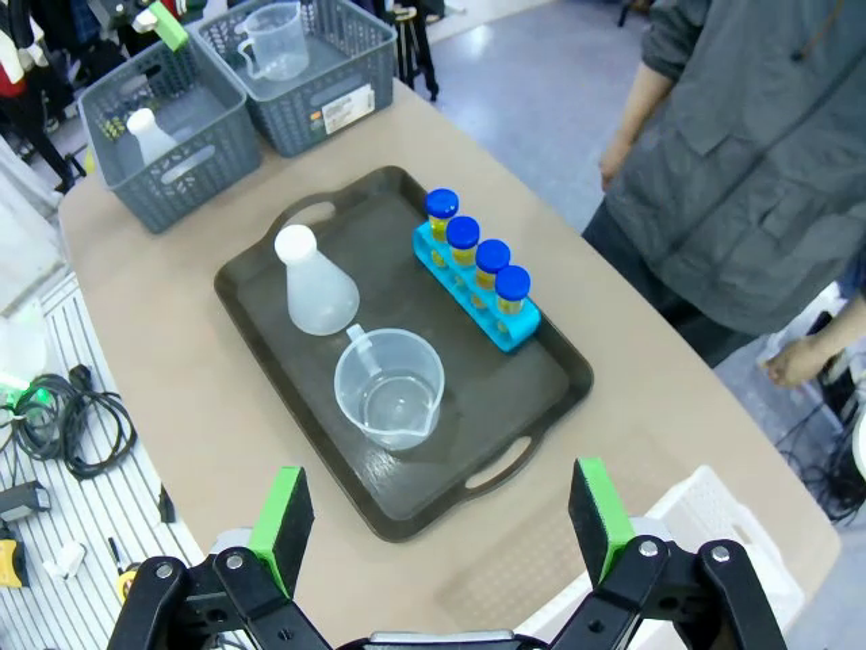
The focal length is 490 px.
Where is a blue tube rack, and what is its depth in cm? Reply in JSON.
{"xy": [506, 331], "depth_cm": 50.8}
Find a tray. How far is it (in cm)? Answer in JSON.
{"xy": [504, 398], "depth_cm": 53.0}
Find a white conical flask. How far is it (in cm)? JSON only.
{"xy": [320, 290], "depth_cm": 49.7}
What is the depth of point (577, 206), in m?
1.741
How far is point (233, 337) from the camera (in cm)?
56.7
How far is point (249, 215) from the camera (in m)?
0.636
